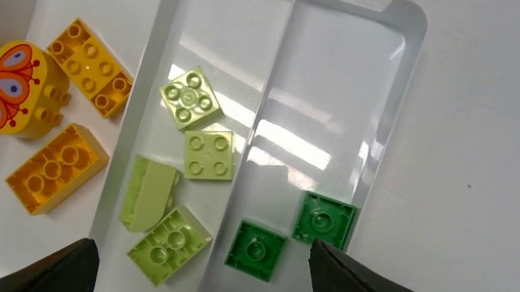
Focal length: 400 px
Considering the tray at <309, 70> and the square green lego at <257, 247>, the object farther from the gripper's fingertips is the tray.
In image coordinates, the gripper lies on the following side of the dark green lego at <326, 218>: left.
Looking at the image, the dark green lego at <326, 218> is positioned relative to the tray at <309, 70> in this vertical direction: down.
